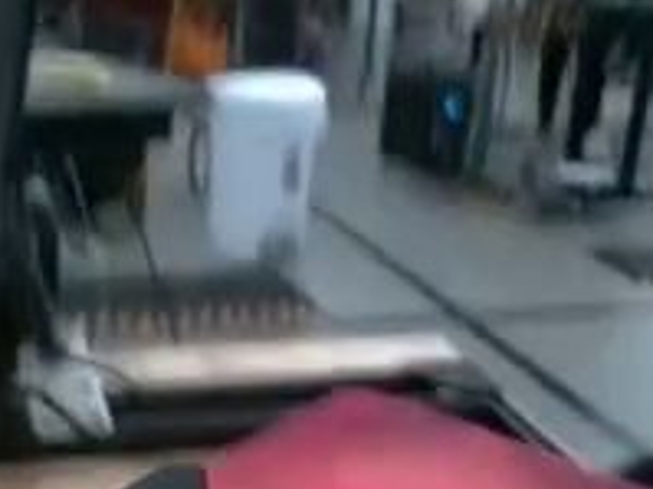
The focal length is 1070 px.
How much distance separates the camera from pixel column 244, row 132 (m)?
Looks like 3.738 metres.
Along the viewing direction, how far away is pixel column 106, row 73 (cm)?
The camera is 126.4 centimetres from pixel column 106, row 73.
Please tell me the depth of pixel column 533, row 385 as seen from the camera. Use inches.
Roughly 119.5 inches.
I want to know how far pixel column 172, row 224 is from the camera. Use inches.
About 160.7 inches from the camera.
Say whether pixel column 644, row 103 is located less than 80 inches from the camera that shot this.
No.
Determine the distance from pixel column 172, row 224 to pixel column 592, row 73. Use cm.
Straight line: 205.4 centimetres.
